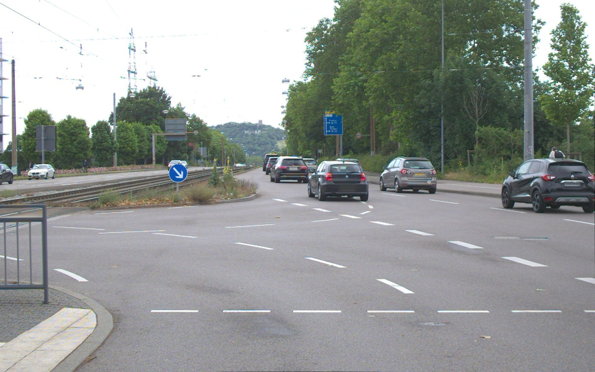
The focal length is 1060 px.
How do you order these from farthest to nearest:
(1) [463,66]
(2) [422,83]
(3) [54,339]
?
(2) [422,83], (1) [463,66], (3) [54,339]

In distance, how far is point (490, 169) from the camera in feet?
186

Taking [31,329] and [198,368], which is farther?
[31,329]

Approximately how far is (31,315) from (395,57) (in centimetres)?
6052

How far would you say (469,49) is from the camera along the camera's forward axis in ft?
217

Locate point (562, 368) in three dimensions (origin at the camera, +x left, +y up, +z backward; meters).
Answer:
(-2.03, -1.40, -8.06)

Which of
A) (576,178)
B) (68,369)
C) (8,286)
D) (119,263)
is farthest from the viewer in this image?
(576,178)

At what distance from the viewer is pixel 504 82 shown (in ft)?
207

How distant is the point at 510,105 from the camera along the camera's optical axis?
62994mm

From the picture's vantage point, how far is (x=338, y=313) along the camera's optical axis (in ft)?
35.8

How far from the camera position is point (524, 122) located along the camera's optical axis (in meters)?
62.7

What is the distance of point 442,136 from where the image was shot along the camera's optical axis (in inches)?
2697

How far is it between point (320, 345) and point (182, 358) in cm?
134

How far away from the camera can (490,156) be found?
58269 mm

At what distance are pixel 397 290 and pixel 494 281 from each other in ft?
5.62

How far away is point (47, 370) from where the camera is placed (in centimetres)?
775

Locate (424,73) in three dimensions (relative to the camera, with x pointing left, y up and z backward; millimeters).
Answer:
(-8114, 6841, -67022)

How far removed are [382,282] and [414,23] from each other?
5707 centimetres

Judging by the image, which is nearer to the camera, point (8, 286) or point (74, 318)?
point (74, 318)

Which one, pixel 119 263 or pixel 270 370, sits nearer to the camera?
pixel 270 370

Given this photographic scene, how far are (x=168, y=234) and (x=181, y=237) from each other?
0.83 metres

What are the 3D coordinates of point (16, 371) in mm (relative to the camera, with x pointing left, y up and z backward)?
(2031, -1367, -7717)

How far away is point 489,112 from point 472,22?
7.20 m
